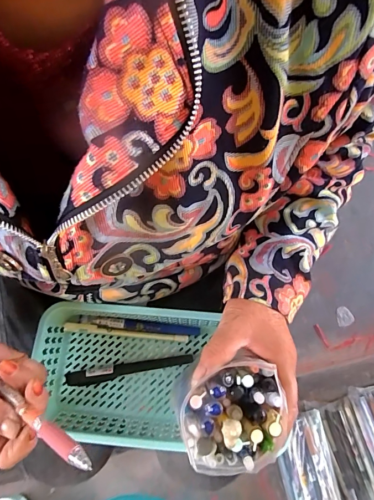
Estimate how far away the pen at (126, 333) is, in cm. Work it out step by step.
Opposite edges: (62, 325), (188, 340)
True span parallel to the image plane ≈ 14.7 cm
Span in pixels = sqrt((188 - 62)^2 + (340 - 325)^2) = 127 px
Focal length ≈ 330 px
Distance = focal length * true span / span in pixels = 330 * 14.7 / 127 = 38.2 cm
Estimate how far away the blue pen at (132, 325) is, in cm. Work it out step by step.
Opposite edges: (79, 319), (200, 332)
True span parallel to the image plane ≈ 14.0 cm
Span in pixels = sqrt((200 - 79)^2 + (332 - 319)^2) = 122 px
Distance = focal length * true span / span in pixels = 330 * 14.0 / 122 = 37.9 cm
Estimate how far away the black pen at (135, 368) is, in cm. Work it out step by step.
Opposite edges: (65, 380), (193, 359)
True span parallel to the image plane ≈ 14.7 cm
Span in pixels = sqrt((193 - 65)^2 + (380 - 359)^2) = 130 px
Distance = focal length * true span / span in pixels = 330 * 14.7 / 130 = 37.3 cm
